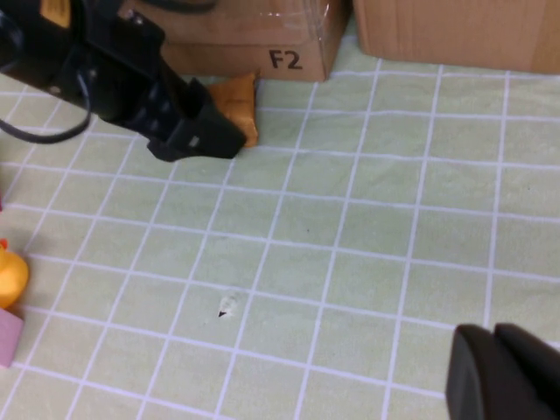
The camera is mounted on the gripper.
### The spot at pixel [41, 41] from the small packet @ [235, 108], distance?
170 mm

### Give me the depth of the small packet @ [235, 108].
413 mm

### depth of the spot at pixel [38, 373]
357 mm

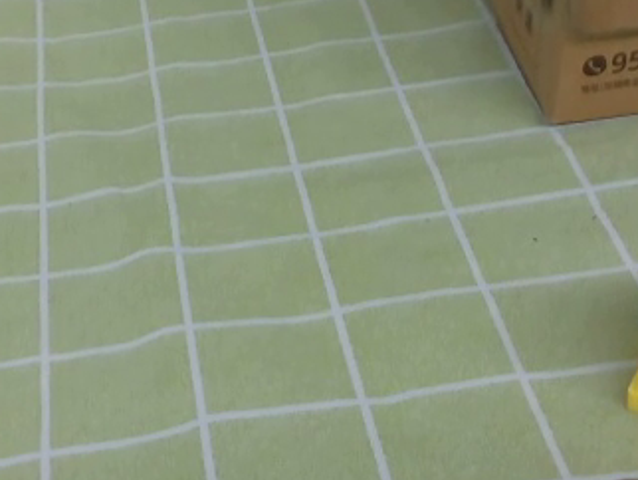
### The spot at pixel [341, 334] from the spot at pixel [605, 215], distance?
108 mm

### Give me the depth of the spot at pixel [177, 157].
472 mm

### depth of the spot at pixel [341, 334]
393 mm

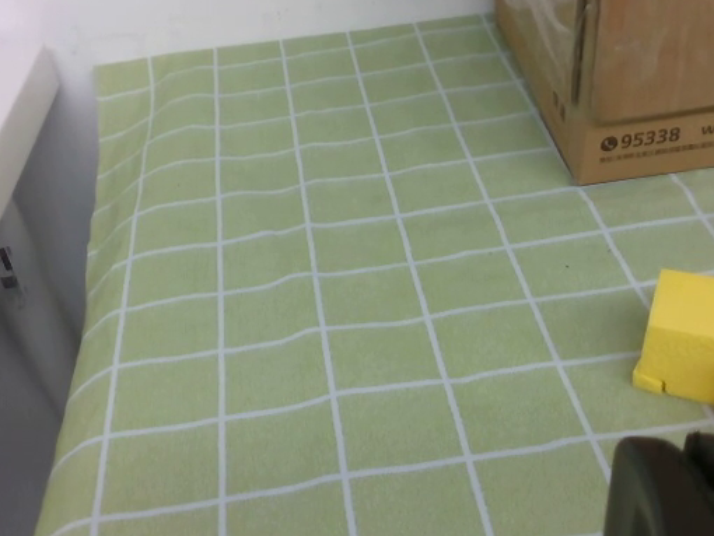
### The spot at pixel [79, 122] from the spot at pixel [623, 102], distance?
434 mm

### Give me the depth of the yellow block @ [697, 336].
329 mm

### depth of the spot at pixel [272, 88]
587 mm

